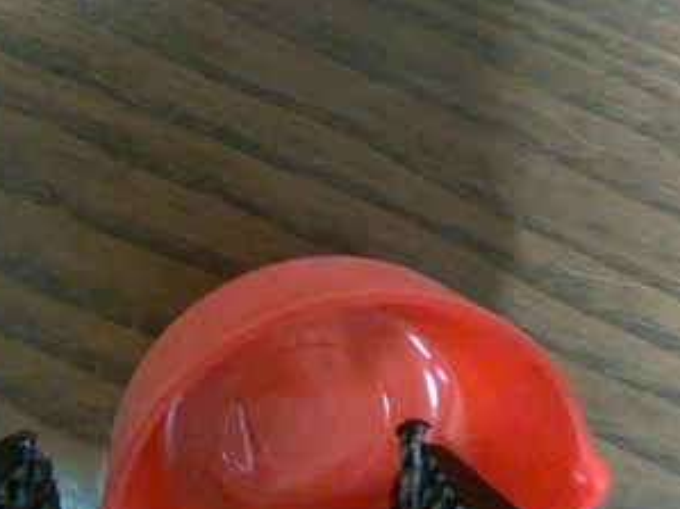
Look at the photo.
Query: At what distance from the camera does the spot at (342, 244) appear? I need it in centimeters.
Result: The camera is 12.3cm from the spot at (342, 244).
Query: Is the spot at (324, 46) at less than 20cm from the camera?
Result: Yes.
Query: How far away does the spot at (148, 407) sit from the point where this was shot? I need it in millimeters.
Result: Roughly 87mm.
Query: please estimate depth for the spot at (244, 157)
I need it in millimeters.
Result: 117mm.
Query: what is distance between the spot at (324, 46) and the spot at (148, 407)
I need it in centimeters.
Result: About 6.4cm.
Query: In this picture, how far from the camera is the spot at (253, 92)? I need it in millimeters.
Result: I'd estimate 116mm.
